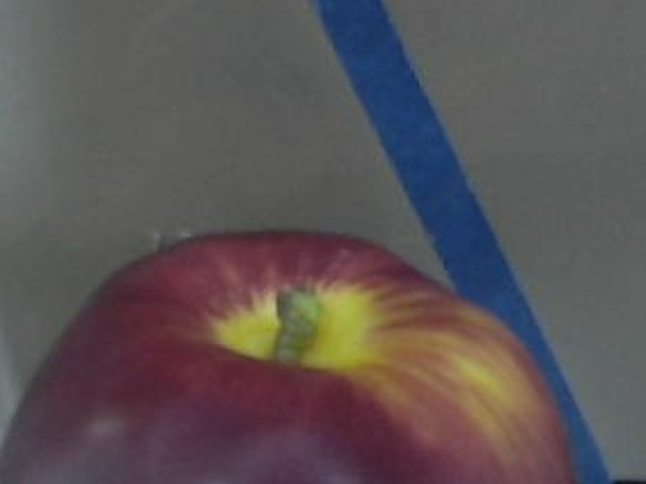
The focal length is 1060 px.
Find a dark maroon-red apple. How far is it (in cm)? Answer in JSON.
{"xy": [285, 462], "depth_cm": 12.9}
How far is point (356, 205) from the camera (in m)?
0.170
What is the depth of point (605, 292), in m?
0.177
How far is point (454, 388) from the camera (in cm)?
14.4
